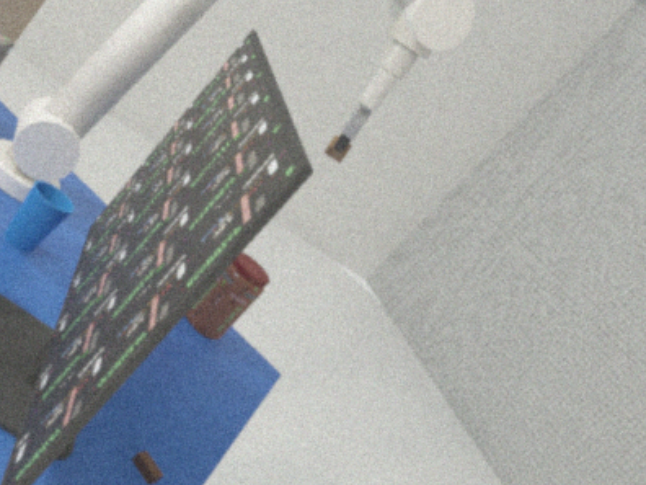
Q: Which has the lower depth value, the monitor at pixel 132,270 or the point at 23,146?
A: the monitor at pixel 132,270
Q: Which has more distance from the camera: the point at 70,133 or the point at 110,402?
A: the point at 70,133
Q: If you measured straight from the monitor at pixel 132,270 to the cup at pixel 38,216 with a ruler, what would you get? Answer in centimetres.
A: 41 cm
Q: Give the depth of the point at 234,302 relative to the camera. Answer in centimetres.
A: 135 cm
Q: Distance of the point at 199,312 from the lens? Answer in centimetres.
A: 136 cm
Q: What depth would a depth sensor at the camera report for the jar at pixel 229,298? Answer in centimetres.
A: 134 cm
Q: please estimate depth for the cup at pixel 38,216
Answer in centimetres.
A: 110 cm
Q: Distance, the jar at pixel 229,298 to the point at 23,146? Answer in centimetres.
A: 42 cm
